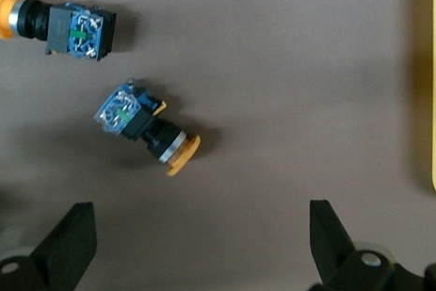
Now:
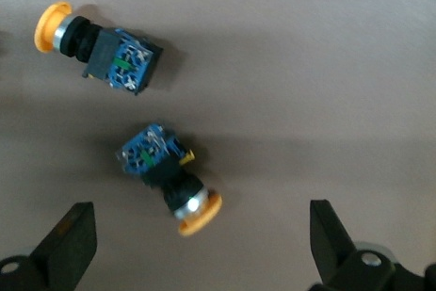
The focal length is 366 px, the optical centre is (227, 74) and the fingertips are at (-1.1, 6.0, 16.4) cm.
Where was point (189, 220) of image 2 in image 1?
[173, 162]
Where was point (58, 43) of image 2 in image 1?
[15, 28]
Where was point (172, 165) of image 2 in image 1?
[146, 117]
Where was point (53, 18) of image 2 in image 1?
[3, 5]
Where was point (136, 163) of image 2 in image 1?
[114, 121]
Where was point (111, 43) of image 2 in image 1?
[64, 17]
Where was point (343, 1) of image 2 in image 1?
out of view
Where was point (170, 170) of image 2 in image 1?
[146, 122]
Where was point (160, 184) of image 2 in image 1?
[140, 135]
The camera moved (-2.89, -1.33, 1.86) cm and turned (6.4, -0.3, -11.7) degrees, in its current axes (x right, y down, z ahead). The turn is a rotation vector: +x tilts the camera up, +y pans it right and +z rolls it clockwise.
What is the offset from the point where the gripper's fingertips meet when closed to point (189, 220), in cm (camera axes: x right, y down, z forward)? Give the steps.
Same point in image 1: (173, 162)
Lens distortion: small
Corrected for the turn = (173, 162) rotated by (-6.4, 0.3, 11.7) degrees = (152, 193)
Disparity in x = 152 - 189 = -37 px
Pixels from centre = 152 - 227 = -75 px
Depth = (focal length * move right - pixels from centre * move ahead) / disparity = (366 * (-2.89) - (-75) * 1.86) / (-37) = (-1057.74 - (-139.5)) / (-37) = -918.24 / (-37) = 24.8 cm
Right of the camera = (x - centre x) * depth / focal length = (189 - 227) * 24.8 / 366 = -2.6 cm
Down from the camera = (y - centre y) * depth / focal length = (220 - 74) * 24.8 / 366 = 9.9 cm
Offset = (right, down, depth) - fingertips = (-2.6, 9.9, 24.8) - (-1.1, 6.0, 16.4) = (-1.5, 3.9, 8.4) cm
Between the fingers? no
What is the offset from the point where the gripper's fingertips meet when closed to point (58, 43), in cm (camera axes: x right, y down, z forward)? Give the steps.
Same point in image 1: (15, 28)
Lens distortion: small
Corrected for the turn = (15, 28) rotated by (-6.4, 0.3, 11.7) degrees = (30, 28)
Disparity in x = 30 - 58 = -28 px
Pixels from centre = 30 - 227 = -197 px
Depth = (focal length * move right - pixels from centre * move ahead) / disparity = (366 * (-2.89) - (-197) * 1.86) / (-28) = (-1057.74 - (-366.42)) / (-28) = -691.32 / (-28) = 24.7 cm
Right of the camera = (x - centre x) * depth / focal length = (58 - 227) * 24.7 / 366 = -11.4 cm
Down from the camera = (y - centre y) * depth / focal length = (43 - 74) * 24.7 / 366 = -2.1 cm
Offset = (right, down, depth) - fingertips = (-11.4, -2.1, 24.7) - (-1.1, 6.0, 16.4) = (-10.3, -8.1, 8.3) cm
Between the fingers? no
